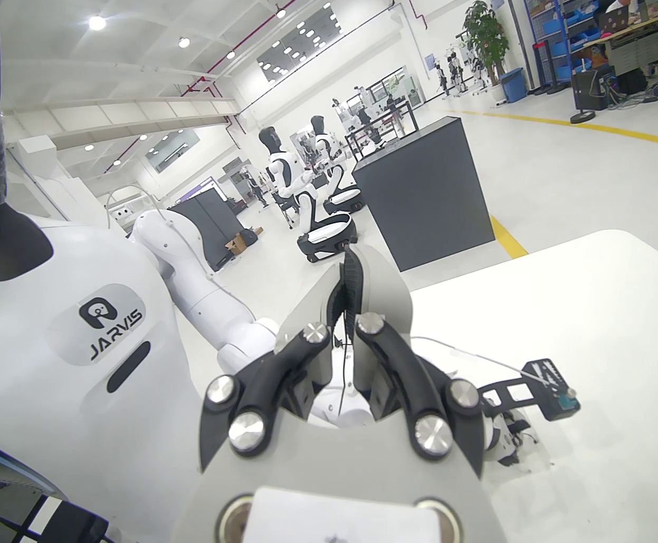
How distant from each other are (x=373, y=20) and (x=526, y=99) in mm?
3625

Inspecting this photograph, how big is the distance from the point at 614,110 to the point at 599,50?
0.919 meters

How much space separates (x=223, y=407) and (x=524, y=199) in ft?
8.604

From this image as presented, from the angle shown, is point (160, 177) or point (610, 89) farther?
point (160, 177)

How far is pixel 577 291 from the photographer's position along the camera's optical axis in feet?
1.648

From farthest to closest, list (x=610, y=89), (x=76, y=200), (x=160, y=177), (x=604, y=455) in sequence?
(x=160, y=177)
(x=76, y=200)
(x=610, y=89)
(x=604, y=455)

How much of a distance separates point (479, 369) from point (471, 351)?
4.5 centimetres

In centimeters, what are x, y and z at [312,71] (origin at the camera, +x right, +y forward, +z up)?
(-33.7, 552.7, 463.7)

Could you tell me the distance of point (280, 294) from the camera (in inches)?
108.40

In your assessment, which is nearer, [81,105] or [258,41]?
[81,105]

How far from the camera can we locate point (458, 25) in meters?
4.538

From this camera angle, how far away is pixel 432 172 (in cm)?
167.5

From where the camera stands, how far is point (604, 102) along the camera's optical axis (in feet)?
7.660

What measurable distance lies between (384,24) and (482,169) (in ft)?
15.518

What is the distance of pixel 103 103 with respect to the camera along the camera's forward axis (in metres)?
3.886

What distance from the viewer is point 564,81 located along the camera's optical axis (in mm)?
3294

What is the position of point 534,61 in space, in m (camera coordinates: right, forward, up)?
(3.508, 3.742, 3.576)

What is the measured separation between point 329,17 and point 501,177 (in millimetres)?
5571

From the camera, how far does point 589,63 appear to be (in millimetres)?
2624

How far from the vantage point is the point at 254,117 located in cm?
604.3

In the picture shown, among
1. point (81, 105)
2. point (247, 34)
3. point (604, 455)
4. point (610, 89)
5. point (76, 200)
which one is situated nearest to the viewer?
point (604, 455)

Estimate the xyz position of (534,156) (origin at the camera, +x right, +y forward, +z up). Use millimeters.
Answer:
(2168, 2436, 1205)

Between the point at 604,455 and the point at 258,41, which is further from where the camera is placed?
the point at 258,41
